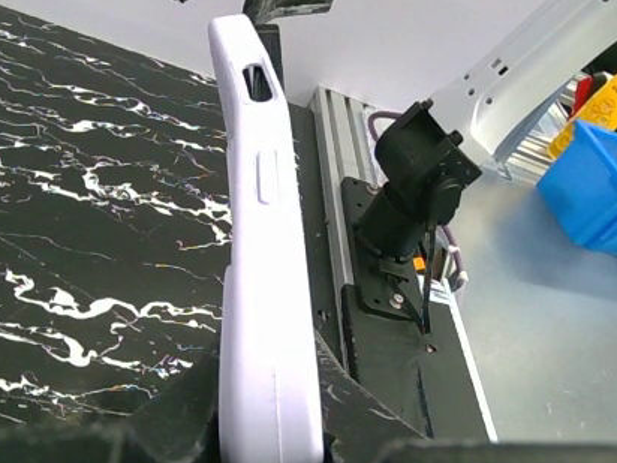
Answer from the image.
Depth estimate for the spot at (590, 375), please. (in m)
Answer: ~0.623 m
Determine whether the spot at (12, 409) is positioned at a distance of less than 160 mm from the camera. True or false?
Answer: false
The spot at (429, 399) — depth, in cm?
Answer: ~49.0 cm
